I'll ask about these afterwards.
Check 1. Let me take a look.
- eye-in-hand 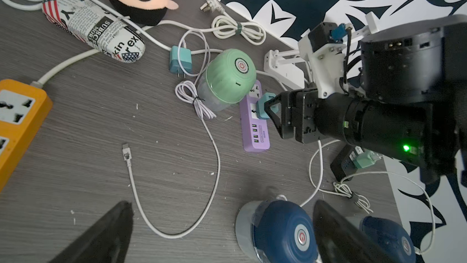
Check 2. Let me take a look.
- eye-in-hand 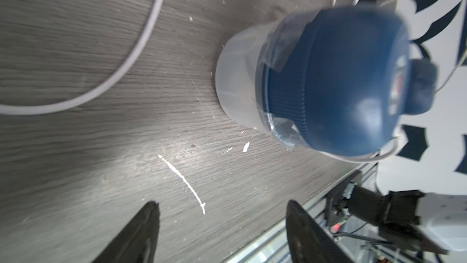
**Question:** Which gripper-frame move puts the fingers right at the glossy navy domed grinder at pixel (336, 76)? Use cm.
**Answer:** right 5.6 centimeters / up 6.0 centimeters / forward 2.4 centimeters

